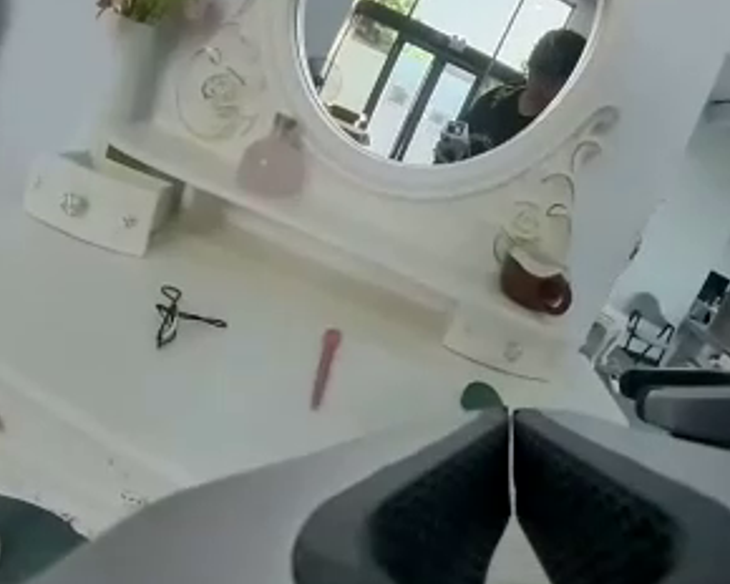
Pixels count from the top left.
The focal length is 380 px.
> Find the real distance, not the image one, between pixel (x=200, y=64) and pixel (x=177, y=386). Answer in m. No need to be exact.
approximately 0.48 meters
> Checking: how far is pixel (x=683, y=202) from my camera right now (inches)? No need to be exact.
approximately 106 inches
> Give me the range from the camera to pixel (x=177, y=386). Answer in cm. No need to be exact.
approximately 32 centimeters
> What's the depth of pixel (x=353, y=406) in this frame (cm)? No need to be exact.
approximately 37 centimeters
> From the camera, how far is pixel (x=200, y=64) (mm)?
approximately 543 millimeters
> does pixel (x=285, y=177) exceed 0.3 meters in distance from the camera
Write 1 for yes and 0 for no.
1
